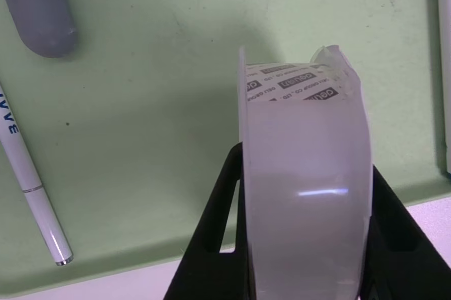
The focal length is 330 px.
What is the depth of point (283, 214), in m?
0.083
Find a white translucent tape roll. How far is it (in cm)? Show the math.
Pixel: (302, 116)
Opposite edges: (245, 189), (371, 185)
Size in pixels = √((371 − 245)² + (189 − 185)²) = 126 px
Real size ≈ 3.3 cm
Depth = focal length × real size / size in pixels = 330 × 3.3 / 126 = 8.6 cm
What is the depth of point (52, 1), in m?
0.145
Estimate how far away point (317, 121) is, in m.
0.087
